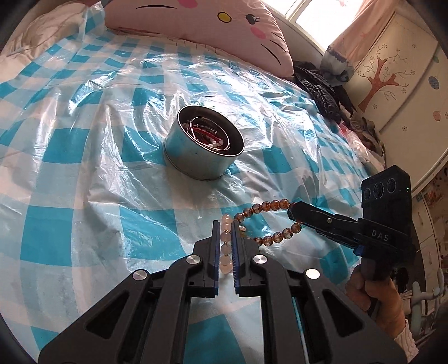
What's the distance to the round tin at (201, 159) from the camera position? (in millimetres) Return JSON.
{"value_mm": 192}
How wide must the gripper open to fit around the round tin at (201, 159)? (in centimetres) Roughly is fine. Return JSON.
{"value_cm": 9}
